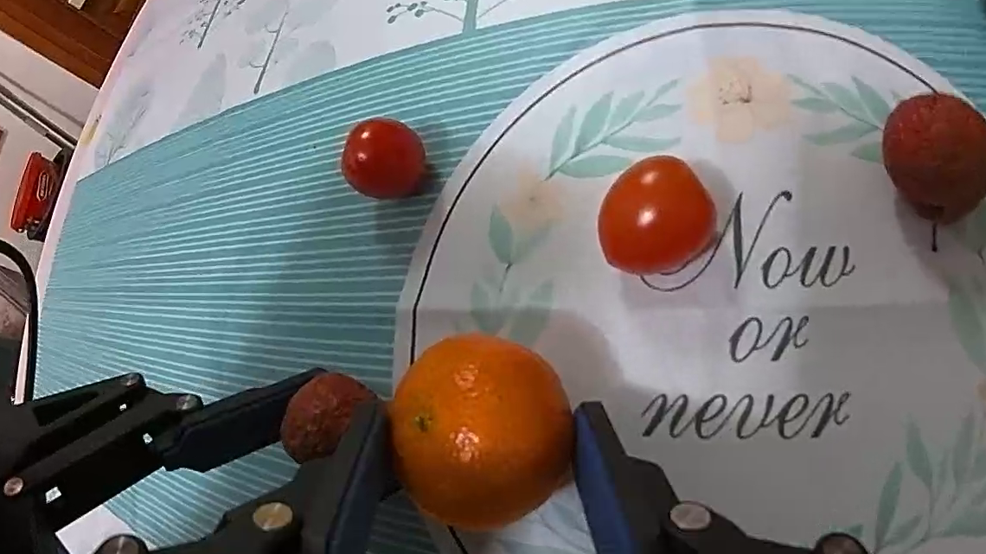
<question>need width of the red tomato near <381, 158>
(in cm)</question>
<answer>Around 2.7 cm, I'd say.</answer>
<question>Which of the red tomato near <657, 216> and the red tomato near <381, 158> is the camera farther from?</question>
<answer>I'd go with the red tomato near <381, 158>.</answer>
